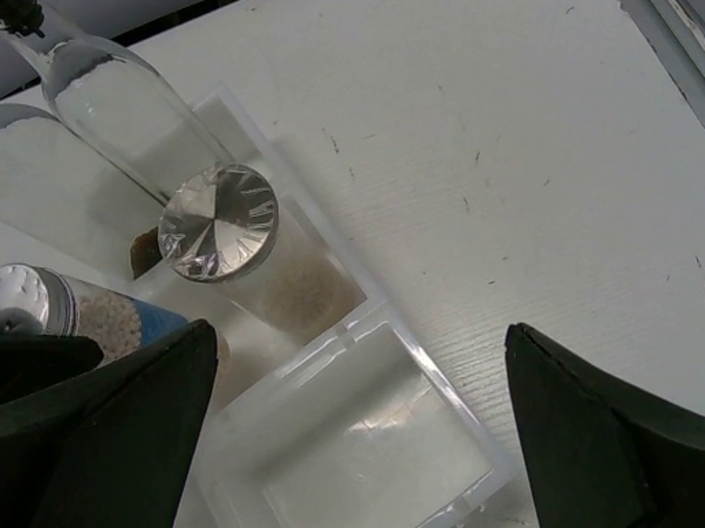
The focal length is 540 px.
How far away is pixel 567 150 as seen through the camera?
0.416m

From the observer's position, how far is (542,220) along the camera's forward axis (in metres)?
0.400

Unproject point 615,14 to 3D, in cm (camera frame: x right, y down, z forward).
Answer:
(22.7, -21.6, 45.2)

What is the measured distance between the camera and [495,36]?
478 mm

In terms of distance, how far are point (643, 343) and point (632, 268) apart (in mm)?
55

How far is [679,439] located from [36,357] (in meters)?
0.243

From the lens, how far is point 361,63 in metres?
0.509

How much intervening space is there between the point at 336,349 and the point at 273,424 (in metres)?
0.066

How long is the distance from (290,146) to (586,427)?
1.435ft

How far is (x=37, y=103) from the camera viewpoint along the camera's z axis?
0.610m

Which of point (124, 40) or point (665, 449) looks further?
point (124, 40)

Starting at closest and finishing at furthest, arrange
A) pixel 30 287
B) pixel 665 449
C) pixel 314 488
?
1. pixel 665 449
2. pixel 30 287
3. pixel 314 488

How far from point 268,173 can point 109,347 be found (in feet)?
0.698

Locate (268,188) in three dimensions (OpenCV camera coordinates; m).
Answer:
(-0.044, -0.040, 0.289)

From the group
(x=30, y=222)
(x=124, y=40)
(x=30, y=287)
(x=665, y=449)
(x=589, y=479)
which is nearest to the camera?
(x=665, y=449)

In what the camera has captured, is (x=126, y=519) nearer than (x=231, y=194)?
Yes

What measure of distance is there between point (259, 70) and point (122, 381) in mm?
493

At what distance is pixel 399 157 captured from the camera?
18.03 inches

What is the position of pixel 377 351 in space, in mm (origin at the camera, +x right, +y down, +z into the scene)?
(17, 57, 345)

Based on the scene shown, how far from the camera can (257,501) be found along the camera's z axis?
0.367 meters

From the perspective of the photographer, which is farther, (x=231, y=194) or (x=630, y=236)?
(x=630, y=236)

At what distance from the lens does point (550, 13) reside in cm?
47.1

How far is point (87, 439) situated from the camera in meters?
0.086
